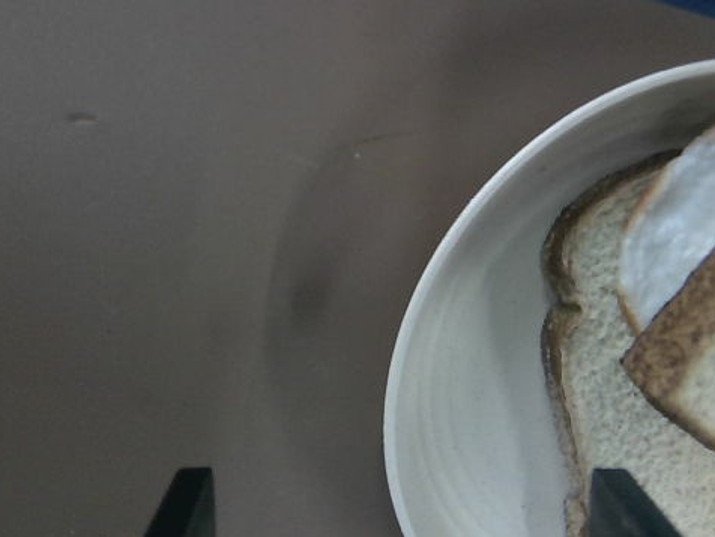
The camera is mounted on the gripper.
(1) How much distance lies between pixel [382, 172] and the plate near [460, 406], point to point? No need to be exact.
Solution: 78 mm
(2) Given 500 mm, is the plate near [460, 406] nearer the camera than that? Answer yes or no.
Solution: Yes
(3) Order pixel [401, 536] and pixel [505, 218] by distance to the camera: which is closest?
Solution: Pixel [505, 218]
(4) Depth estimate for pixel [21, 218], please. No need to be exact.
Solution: 182 mm
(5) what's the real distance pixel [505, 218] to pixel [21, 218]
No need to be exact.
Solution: 130 mm
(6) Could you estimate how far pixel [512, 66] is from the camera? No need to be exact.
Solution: 195 mm
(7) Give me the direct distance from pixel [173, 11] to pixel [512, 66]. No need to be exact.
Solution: 94 mm
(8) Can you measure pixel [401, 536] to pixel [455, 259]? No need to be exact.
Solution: 102 mm
